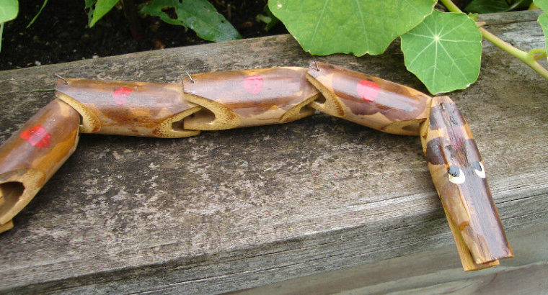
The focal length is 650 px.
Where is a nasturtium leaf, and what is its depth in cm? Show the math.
Position in the image: (443, 51)
Edges: (437, 11), (450, 91)
Size in the image = √((450 − 437)² + (91 − 11)²) = 81 px
True size ≈ 5.1 cm
Distance = focal length × true size ÷ size in the image = 650 × 5.1 ÷ 81 = 40.9 cm
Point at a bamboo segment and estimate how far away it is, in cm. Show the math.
Position in the image: (462, 185)
Edges: (433, 98), (488, 266)
Size in the image = √((488 − 433)² + (266 − 98)²) = 177 px
True size ≈ 9.4 cm
Distance = focal length × true size ÷ size in the image = 650 × 9.4 ÷ 177 = 34.5 cm
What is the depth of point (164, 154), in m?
0.378
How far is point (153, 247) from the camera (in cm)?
34.2
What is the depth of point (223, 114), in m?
0.369
